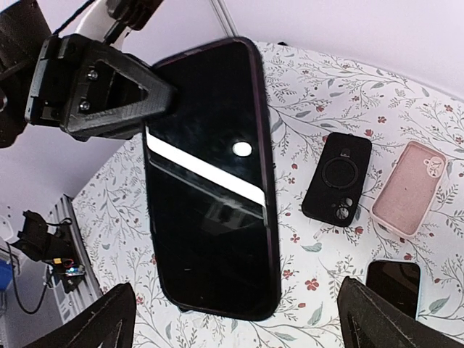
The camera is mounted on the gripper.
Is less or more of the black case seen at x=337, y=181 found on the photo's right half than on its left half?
More.
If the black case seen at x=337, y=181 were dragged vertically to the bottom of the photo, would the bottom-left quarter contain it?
No.
